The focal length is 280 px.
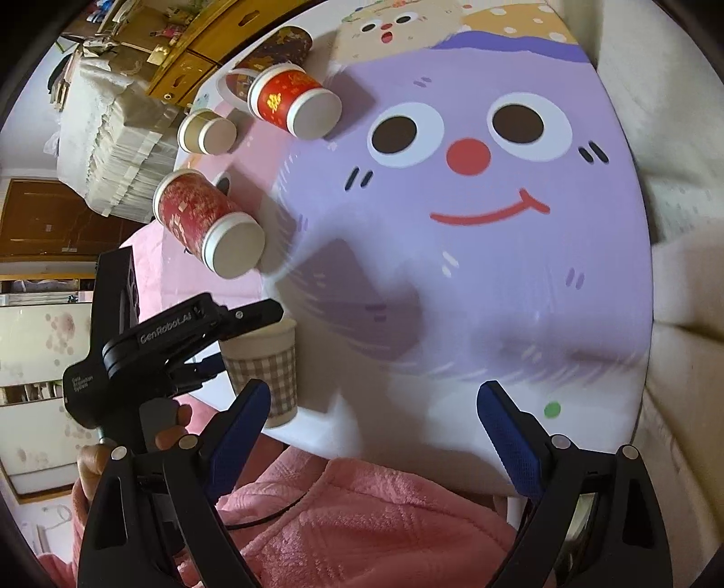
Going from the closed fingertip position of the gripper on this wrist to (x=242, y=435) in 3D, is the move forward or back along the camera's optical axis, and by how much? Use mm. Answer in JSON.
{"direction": "back", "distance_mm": 45}

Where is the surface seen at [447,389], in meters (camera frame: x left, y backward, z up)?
(-0.054, -0.195, -0.058)

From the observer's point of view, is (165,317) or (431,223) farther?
(431,223)

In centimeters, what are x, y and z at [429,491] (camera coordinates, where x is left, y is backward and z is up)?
(-4.1, -17.2, -13.3)

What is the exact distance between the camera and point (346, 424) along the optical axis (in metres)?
0.237

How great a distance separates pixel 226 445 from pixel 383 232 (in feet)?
0.600

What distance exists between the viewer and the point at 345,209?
22.7 centimetres

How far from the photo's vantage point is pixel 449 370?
0.194 metres

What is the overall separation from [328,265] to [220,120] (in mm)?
272

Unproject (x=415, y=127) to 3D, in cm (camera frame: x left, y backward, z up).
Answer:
(-3.5, -19.5, 15.3)

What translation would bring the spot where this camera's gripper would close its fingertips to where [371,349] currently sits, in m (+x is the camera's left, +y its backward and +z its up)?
(0.003, -0.093, 0.005)

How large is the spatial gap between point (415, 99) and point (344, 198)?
11.5 cm

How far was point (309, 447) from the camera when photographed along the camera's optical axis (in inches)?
10.28

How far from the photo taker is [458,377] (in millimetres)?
191

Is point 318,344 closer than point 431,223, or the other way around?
point 431,223

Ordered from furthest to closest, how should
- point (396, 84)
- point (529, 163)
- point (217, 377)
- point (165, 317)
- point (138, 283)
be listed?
point (138, 283) → point (217, 377) → point (396, 84) → point (529, 163) → point (165, 317)

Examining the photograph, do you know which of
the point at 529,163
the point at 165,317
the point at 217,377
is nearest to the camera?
the point at 165,317

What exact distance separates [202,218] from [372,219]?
0.165 meters

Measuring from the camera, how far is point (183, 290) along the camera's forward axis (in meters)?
0.370

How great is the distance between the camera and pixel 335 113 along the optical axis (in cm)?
21.3

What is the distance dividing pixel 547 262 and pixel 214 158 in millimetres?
451

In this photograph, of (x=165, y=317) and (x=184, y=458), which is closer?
(x=184, y=458)

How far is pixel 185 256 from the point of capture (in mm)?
366

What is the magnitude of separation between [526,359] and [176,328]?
0.224 metres

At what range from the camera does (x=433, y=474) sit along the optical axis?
20.2 centimetres

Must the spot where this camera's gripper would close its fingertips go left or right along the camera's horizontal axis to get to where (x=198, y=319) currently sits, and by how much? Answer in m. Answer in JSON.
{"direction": "left", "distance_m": 0.105}

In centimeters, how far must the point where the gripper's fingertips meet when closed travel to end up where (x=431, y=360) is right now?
8.2
